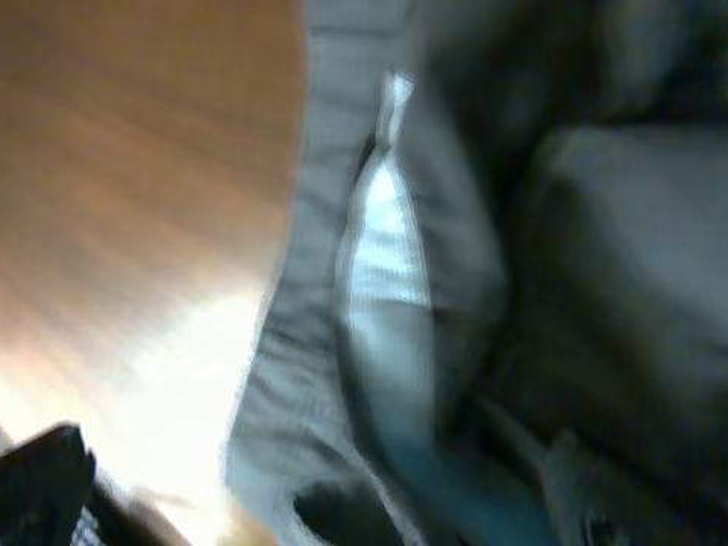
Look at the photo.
**Question:** Tell me the distance from the viewpoint to pixel (x=41, y=194).
**Answer:** 422mm

**Question:** how far away is pixel (x=164, y=147) from the camera in this shot
**Answer:** 330mm

**Question:** Which has the lower depth value, pixel (x=571, y=70) or pixel (x=53, y=329)?
**Answer:** pixel (x=571, y=70)

**Question:** Estimate the camera's range to pixel (x=138, y=299).
**Answer:** 363mm

**Question:** Estimate depth: pixel (x=208, y=73).
**Answer:** 301mm

